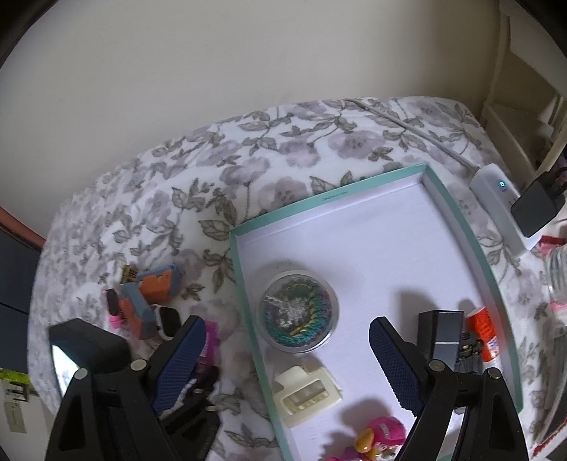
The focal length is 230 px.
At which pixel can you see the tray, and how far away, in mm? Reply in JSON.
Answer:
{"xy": [245, 290], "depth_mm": 209}

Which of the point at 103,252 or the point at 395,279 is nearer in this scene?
the point at 395,279

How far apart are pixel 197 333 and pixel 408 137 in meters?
0.33

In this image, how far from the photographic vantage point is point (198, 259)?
10.22 inches

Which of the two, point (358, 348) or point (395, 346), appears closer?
point (395, 346)

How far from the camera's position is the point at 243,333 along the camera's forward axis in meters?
0.21

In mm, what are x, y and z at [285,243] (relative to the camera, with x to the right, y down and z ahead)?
(2, 13, 238)

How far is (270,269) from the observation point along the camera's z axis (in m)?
0.23

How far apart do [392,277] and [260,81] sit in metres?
0.36

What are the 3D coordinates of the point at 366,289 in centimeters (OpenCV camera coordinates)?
(7.6, 5.3, 19.5)

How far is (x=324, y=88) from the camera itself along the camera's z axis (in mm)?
341

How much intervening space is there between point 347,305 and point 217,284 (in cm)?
13.8

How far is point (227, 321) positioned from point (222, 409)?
0.10m

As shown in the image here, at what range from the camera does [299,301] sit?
7.10 inches

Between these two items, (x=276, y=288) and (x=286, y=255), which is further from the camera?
(x=286, y=255)

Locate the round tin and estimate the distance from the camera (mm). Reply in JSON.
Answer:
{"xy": [299, 312], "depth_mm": 176}

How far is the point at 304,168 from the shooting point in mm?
281

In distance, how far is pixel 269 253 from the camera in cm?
23.7

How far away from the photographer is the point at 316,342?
0.16 metres
